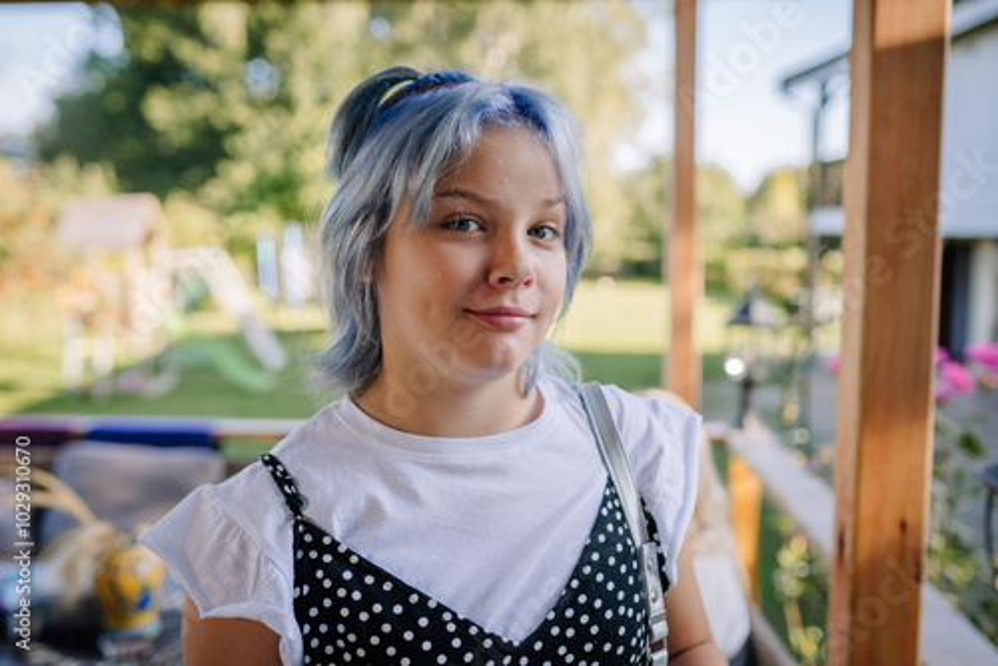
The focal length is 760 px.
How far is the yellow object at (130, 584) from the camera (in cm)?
205.9
